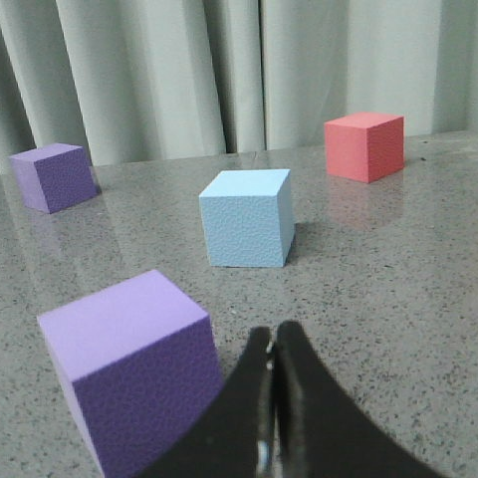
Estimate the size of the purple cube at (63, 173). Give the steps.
Physical size: about 7.9 cm
Endpoints: (20, 188), (89, 165)
Size in pixels = sqrt((89 - 20)^2 + (188 - 165)^2) = 73 px
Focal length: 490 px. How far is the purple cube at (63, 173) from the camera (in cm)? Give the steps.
Distance from the camera = focal length * physical size / size in pixels = 490 * 7.9 / 73 = 53.0 cm
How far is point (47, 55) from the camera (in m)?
0.692
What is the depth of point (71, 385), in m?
0.193
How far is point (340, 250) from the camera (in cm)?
39.0
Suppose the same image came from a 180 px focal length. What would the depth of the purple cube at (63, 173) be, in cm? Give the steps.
Distance from the camera = focal length * physical size / size in pixels = 180 * 7.9 / 73 = 19.5 cm
